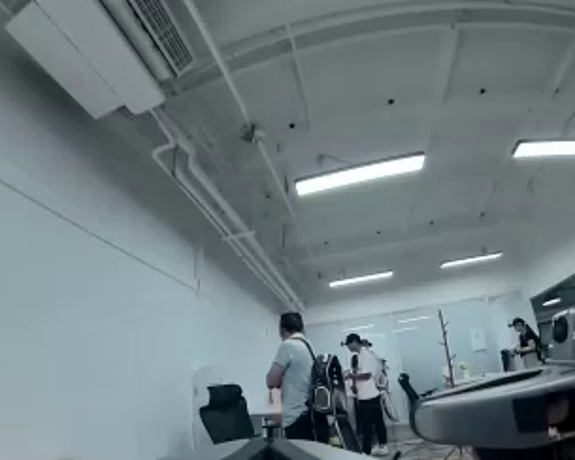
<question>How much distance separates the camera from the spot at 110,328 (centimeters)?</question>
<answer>It's 160.3 cm away.</answer>
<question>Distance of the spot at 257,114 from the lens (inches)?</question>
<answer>Depth: 117.5 in.</answer>
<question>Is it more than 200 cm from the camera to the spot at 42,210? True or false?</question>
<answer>false</answer>
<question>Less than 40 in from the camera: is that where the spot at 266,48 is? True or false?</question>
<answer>false</answer>
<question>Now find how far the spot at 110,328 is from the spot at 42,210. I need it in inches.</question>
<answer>~34.0 in</answer>
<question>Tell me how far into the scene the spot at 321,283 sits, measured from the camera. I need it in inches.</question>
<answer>The spot at 321,283 sits about 240.9 in away.</answer>
